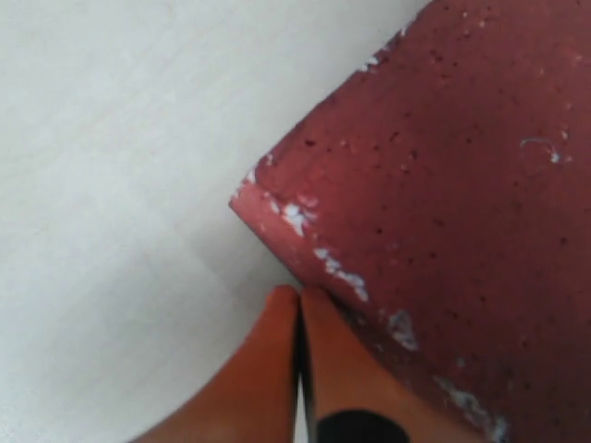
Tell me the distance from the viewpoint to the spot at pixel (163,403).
Roughly 131 mm.
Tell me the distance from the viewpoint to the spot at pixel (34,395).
Roughly 125 mm.
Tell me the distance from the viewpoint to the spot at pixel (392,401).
Roughly 67 mm.
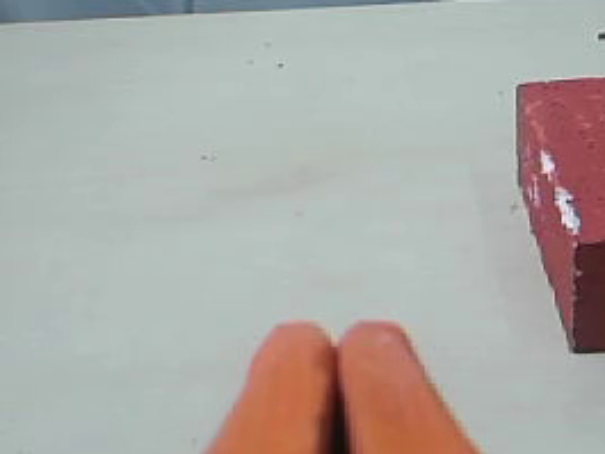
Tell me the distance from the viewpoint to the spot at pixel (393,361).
Roughly 107 mm.
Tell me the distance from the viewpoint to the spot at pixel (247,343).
Roughly 431 mm.
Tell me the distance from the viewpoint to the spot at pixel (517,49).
Roughly 626 mm.
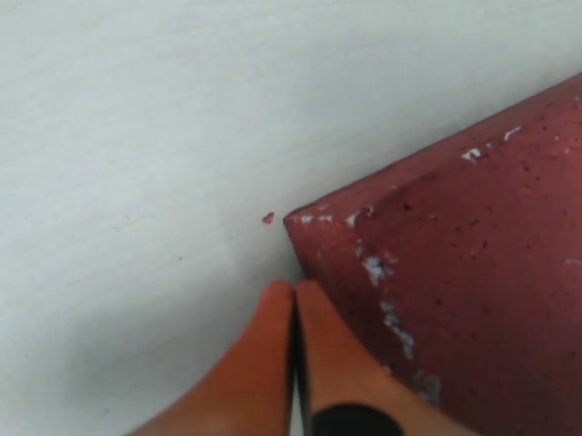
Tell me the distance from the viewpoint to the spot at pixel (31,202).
Roughly 124 mm.
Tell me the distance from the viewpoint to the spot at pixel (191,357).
Roughly 132 mm.
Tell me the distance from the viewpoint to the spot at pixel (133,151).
Roughly 136 mm.
